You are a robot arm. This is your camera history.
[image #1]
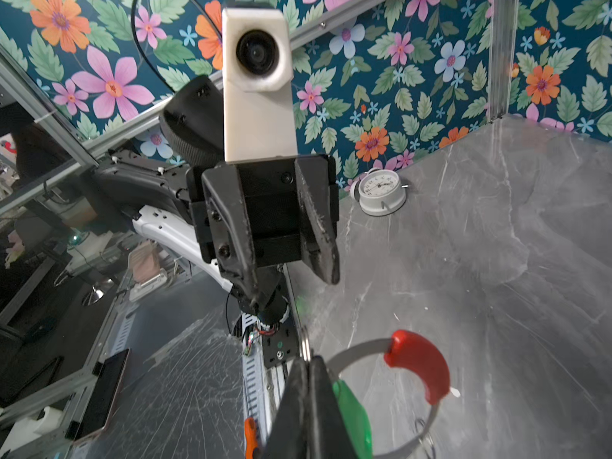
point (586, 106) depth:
55 centimetres
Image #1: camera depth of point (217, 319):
60 centimetres
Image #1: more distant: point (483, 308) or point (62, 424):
Point (62, 424)
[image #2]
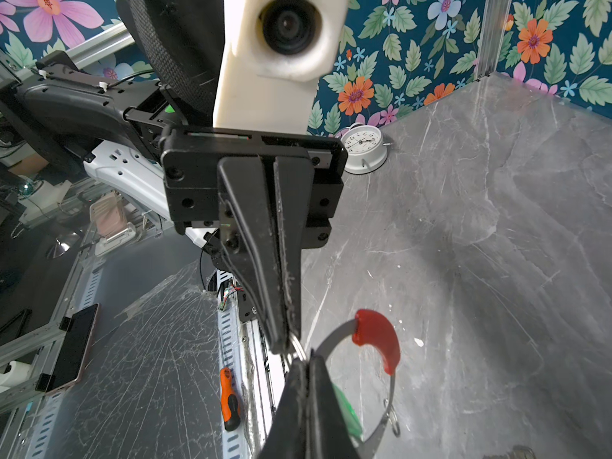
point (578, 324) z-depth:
34 centimetres
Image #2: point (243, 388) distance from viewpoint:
42 centimetres
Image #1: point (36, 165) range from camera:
65 centimetres
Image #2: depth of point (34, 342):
61 centimetres
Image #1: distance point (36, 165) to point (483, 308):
103 centimetres
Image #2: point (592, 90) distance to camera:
52 centimetres
